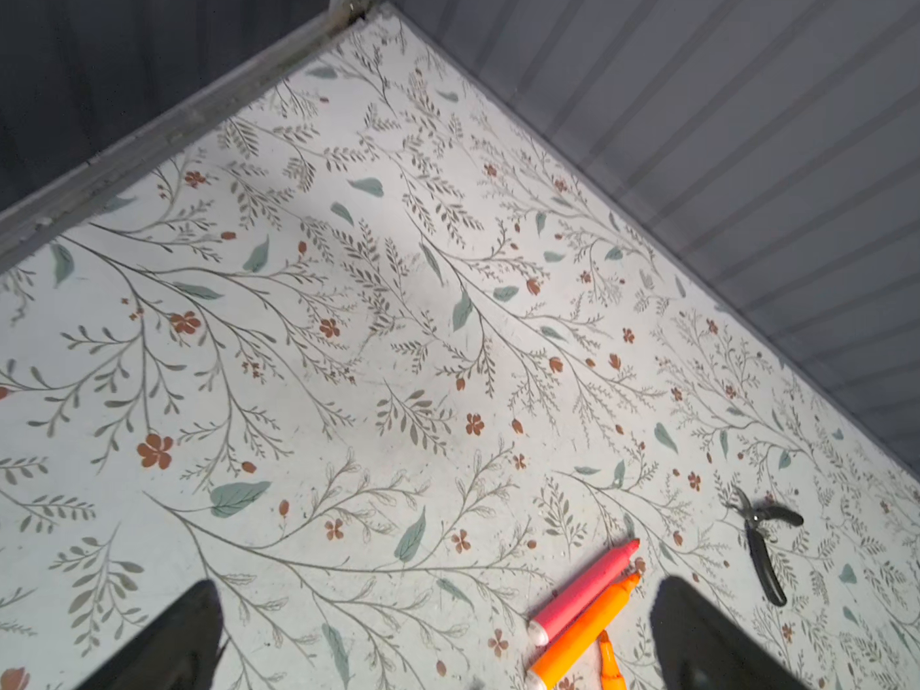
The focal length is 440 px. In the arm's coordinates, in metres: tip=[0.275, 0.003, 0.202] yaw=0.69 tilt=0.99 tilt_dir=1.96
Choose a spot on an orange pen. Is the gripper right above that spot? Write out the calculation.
Orange pen: pixel (583, 634)
Where the gripper would land: (296, 596)
Error right in the image ≈ 0.191 m
Error up in the image ≈ -0.025 m
Image right, in the arm's axes = (cos(yaw), sin(yaw)) = (cos(0.69), sin(0.69)) = (0.771, 0.637)
Image up, in the arm's axes = (-sin(yaw), cos(yaw)) = (-0.637, 0.771)
Move = error right × image right + error up × image up = 0.191 × (0.771, 0.637) + (-0.025) × (-0.637, 0.771) = (0.163, 0.102) m
New position = tip + move = (0.275, 0.003) + (0.163, 0.102) = (0.438, 0.105) m
Length of the move = √(0.163² + 0.102²) = 0.192 m
Lined up (within 0.02 m)? 0.192 ≥ 0.02, so no
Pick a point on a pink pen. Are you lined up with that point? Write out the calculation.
Pink pen: pixel (586, 592)
Where the gripper would land: (296, 596)
Error right in the image ≈ 0.198 m
Error up in the image ≈ -0.001 m
Image right, in the arm's axes = (cos(yaw), sin(yaw)) = (cos(0.69), sin(0.69)) = (0.771, 0.637)
Image up, in the arm's axes = (-sin(yaw), cos(yaw)) = (-0.637, 0.771)
Move = error right × image right + error up × image up = 0.198 × (0.771, 0.637) + (-0.001) × (-0.637, 0.771) = (0.153, 0.125) m
New position = tip + move = (0.275, 0.003) + (0.153, 0.125) = (0.428, 0.128) m
Length of the move = √(0.153² + 0.125²) = 0.198 m
Lined up (within 0.02 m)? 0.198 ≥ 0.02, so no
